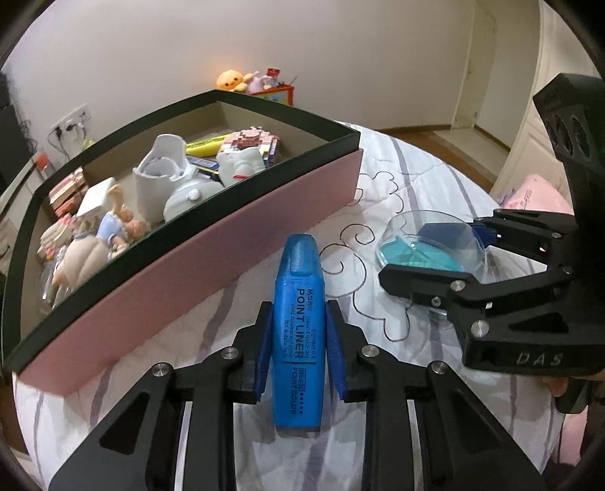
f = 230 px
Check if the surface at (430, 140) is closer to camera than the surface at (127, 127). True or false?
False
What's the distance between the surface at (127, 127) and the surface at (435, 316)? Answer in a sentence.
My estimate is 345 mm.
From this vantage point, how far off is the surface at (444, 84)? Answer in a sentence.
I'd estimate 1645 mm.
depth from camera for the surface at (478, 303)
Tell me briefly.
Looks like 68 mm.
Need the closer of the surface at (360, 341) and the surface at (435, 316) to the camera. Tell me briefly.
The surface at (360, 341), by the look of it.
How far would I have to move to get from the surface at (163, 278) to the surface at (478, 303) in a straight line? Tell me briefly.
Best guess: 135 mm.
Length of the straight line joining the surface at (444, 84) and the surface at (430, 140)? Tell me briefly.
759 mm or so.
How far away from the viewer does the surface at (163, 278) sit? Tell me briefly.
94 mm from the camera.
